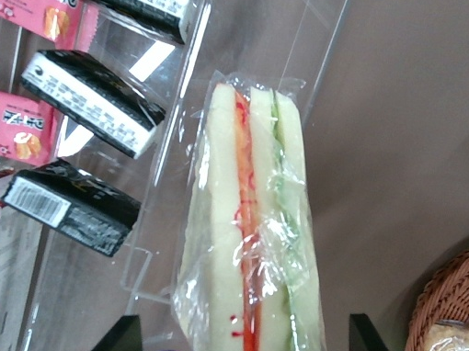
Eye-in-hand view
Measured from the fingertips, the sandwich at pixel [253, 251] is 3.2 centimetres away.
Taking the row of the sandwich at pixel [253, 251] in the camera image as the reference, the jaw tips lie below it.
